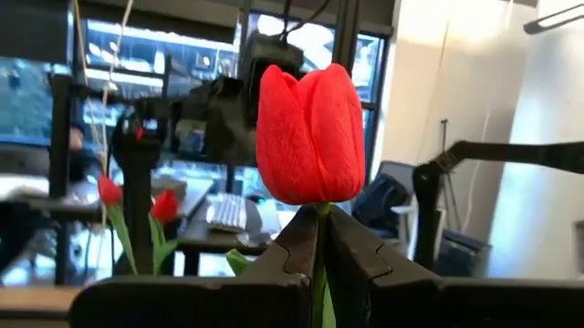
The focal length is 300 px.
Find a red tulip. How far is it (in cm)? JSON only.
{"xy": [310, 136], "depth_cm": 9.1}
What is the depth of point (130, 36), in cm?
294.2
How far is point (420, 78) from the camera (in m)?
2.995
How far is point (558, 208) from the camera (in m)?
2.420
